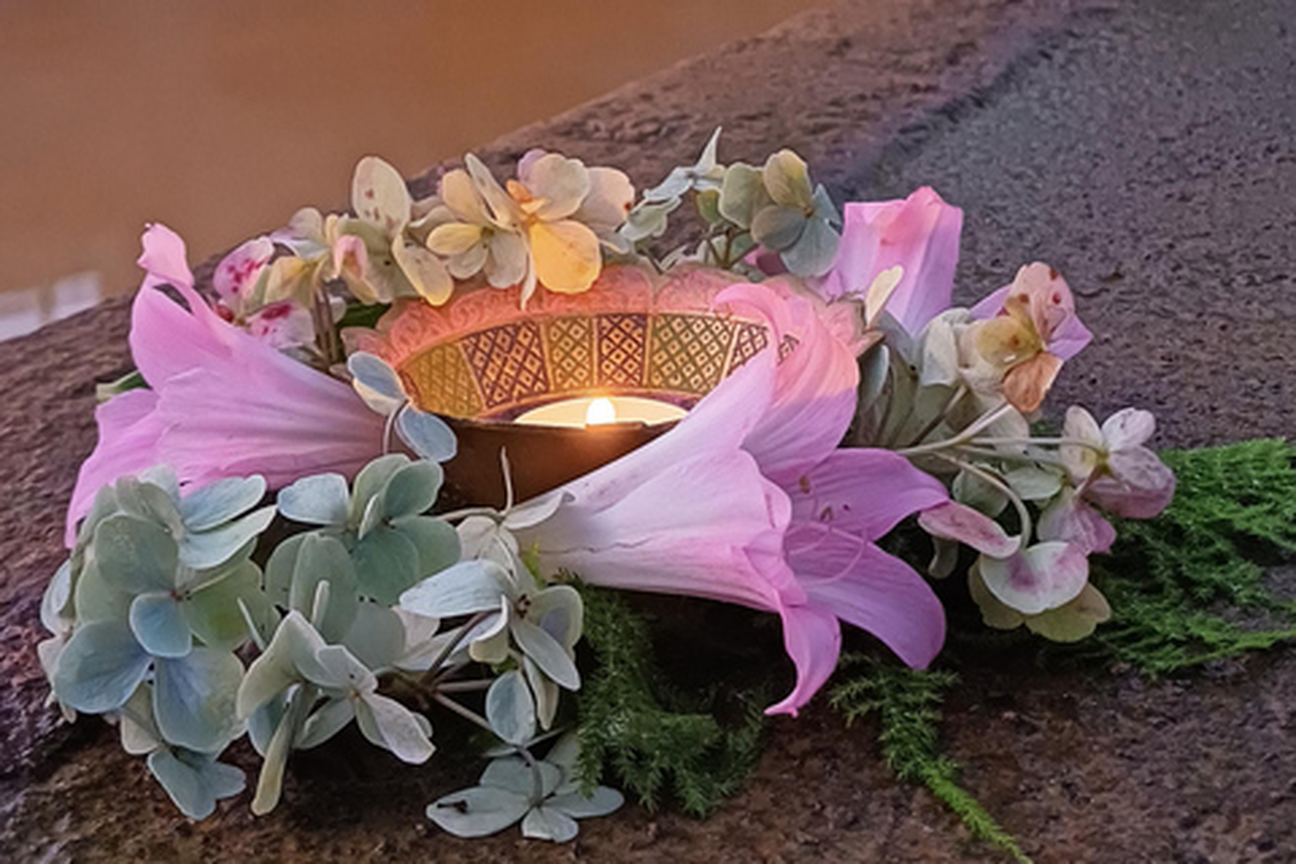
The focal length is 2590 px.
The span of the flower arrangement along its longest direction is 9 in.
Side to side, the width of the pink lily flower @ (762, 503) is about 3 in.
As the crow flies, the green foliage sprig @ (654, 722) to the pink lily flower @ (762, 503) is 2 in.
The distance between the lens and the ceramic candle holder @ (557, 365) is 24 in.
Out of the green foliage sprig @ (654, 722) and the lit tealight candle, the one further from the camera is the lit tealight candle.
